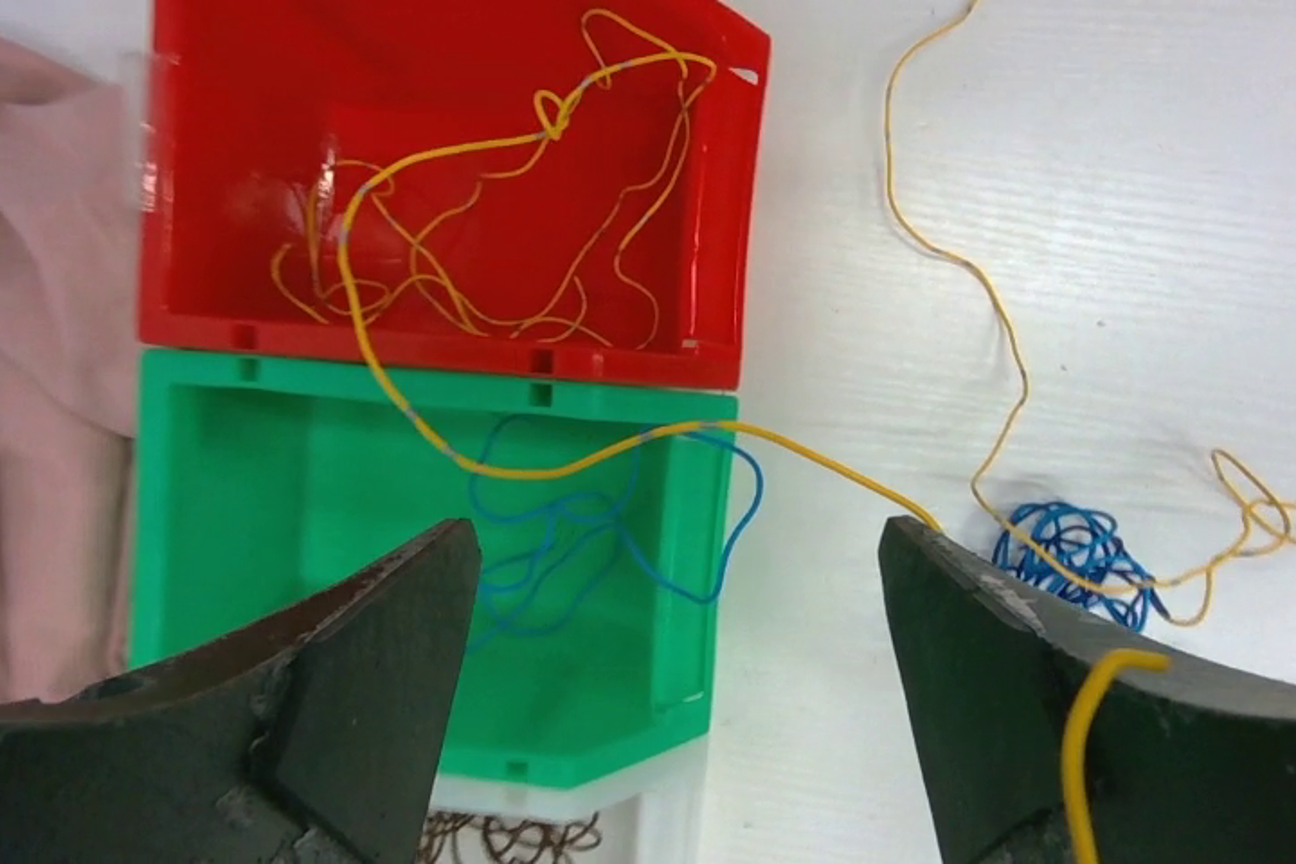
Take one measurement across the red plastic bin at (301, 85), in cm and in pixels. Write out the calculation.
Real size ≈ 18.1 cm
Edge pixels: (149, 158), (751, 198)
Size in pixels = √((751 - 149)² + (198 - 158)²) = 603 px
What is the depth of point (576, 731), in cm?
24.8
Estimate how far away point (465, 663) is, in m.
0.291
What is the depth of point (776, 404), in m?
0.296
